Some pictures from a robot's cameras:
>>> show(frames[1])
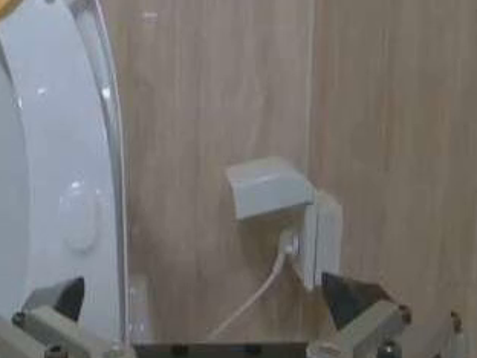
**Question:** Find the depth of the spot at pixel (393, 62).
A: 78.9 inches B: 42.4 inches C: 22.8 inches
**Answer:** C

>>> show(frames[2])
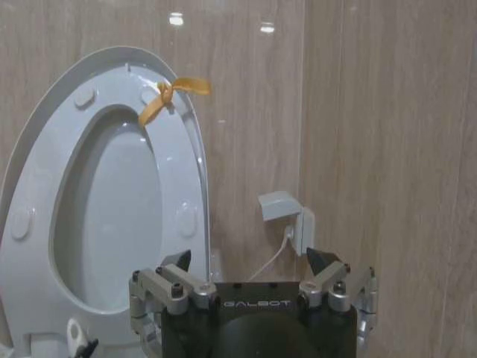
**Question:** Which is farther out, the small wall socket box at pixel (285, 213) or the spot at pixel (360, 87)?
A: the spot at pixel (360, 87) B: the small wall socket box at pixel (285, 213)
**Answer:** B

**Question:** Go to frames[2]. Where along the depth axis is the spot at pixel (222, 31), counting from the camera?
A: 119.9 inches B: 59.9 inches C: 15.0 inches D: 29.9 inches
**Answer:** D

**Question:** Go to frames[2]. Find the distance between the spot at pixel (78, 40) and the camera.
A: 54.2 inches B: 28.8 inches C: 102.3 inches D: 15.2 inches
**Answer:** B

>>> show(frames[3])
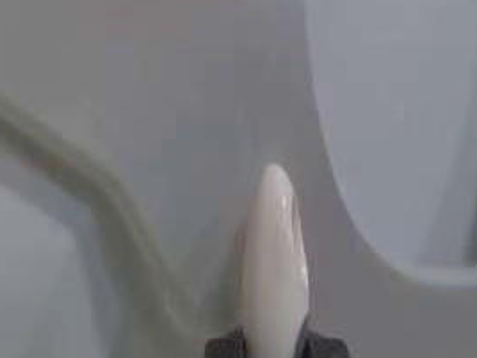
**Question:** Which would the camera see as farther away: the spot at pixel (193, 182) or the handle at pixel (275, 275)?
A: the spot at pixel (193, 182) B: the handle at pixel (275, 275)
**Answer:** A

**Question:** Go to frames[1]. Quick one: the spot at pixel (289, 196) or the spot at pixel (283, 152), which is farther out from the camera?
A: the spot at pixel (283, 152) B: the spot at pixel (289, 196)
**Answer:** A

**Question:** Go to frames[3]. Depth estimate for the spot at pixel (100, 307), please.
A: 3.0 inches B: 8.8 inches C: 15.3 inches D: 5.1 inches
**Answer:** B

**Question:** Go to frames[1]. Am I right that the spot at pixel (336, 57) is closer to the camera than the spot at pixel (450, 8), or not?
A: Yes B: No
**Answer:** B

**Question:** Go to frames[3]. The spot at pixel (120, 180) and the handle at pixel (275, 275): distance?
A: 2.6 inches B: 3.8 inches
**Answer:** A

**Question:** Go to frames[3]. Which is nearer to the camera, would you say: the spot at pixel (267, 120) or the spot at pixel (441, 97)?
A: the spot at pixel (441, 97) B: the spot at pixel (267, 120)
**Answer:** B

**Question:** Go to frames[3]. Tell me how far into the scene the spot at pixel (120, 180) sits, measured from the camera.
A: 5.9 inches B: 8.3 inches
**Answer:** B

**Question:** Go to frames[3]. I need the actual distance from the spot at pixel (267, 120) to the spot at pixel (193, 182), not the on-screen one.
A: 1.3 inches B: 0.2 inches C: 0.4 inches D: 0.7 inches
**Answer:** A

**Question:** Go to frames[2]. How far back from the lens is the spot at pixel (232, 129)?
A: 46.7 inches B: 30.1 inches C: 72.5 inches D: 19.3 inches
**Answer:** B

